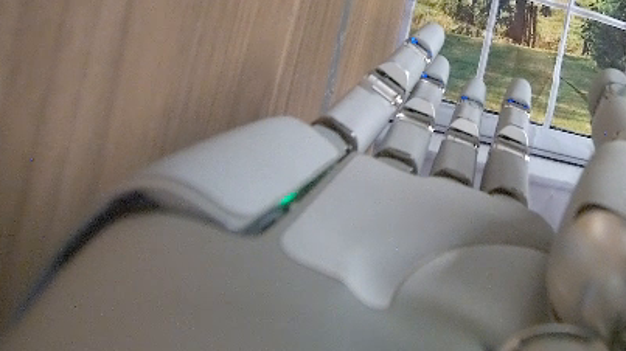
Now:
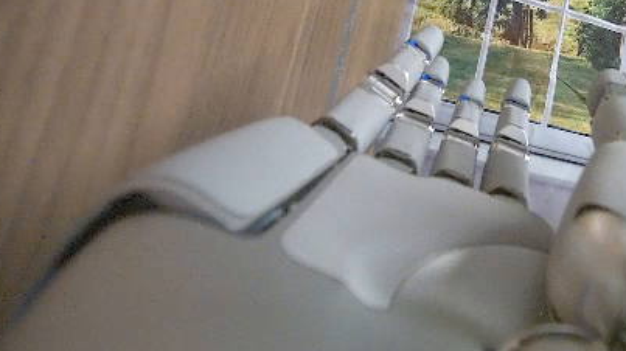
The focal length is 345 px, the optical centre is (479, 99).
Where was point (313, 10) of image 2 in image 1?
[294, 44]
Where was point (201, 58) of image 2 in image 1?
[158, 139]
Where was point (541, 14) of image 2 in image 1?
[545, 11]
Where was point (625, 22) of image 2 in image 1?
out of view
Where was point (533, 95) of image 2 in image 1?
[535, 95]
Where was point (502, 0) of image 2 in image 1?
out of view
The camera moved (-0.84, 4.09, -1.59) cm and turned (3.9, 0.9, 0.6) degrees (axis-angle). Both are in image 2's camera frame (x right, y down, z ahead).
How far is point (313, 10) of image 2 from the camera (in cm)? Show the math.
Match in image 1: (294, 44)
Lens distortion: small, but non-square pixels can throw off triangulation
Estimated depth ≈ 23.9 cm
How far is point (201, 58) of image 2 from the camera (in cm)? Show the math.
Match in image 1: (158, 139)
Lens distortion: small
With the camera's turn undone = (158, 139) rotated by (-3.9, -0.9, -0.6) degrees = (145, 167)
Parallax in y = 167 - 58 = 109 px
Pixels from centre = 167 - 99 = 68 px
Depth = (focal length * move down - pixels from centre * move ahead) / parallax = (345 * 4.09 - 68 * (-1.59)) / 109 = (1411.05 - (-108.12)) / 109 = 1519.17 / 109 = 13.9 cm
